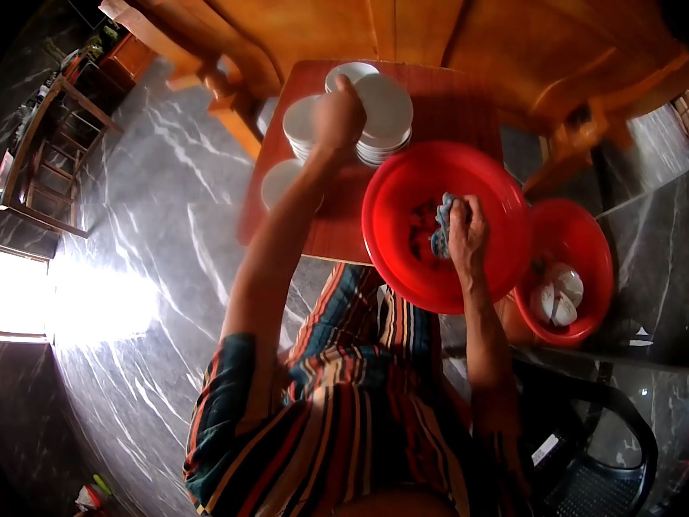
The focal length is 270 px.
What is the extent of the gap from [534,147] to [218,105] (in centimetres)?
132.5

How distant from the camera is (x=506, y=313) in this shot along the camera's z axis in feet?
1.972

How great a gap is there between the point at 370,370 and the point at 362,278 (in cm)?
19.4

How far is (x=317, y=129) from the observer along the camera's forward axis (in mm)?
313

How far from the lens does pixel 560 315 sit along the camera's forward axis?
1.508 feet

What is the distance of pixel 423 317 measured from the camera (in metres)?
0.523

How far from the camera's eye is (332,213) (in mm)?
535

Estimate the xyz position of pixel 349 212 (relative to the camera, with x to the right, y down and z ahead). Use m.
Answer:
(0.010, -0.095, 0.539)

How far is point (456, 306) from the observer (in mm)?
370

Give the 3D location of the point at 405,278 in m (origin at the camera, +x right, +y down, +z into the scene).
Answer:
(0.092, 0.030, 0.396)

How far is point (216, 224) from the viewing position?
1.089m

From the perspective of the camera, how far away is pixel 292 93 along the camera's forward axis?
0.598 m

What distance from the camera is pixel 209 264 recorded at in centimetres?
106.4

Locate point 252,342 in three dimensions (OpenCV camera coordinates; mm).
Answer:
(-89, 81, 238)
